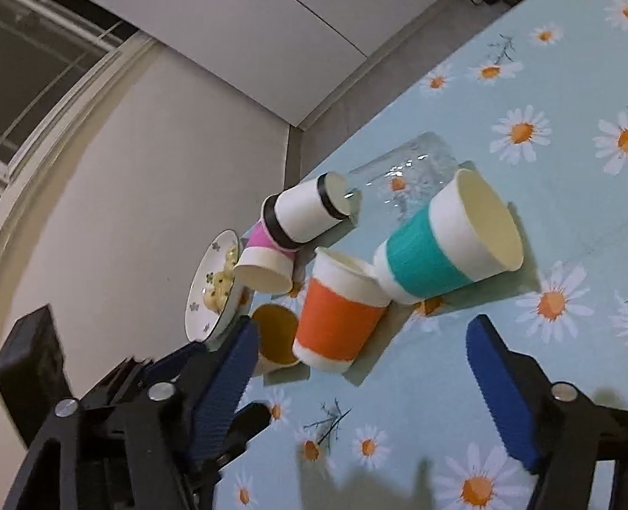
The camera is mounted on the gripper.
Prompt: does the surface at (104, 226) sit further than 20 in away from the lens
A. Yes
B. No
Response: A.

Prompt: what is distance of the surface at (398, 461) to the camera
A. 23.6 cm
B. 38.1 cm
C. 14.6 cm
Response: A.

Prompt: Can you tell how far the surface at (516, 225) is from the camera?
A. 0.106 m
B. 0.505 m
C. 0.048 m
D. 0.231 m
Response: D.

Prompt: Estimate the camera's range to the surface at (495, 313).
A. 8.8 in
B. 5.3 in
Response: A.

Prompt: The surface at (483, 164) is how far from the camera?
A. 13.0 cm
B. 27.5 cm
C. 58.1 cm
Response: B.

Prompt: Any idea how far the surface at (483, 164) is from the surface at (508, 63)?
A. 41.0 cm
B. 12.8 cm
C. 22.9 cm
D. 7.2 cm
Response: B.

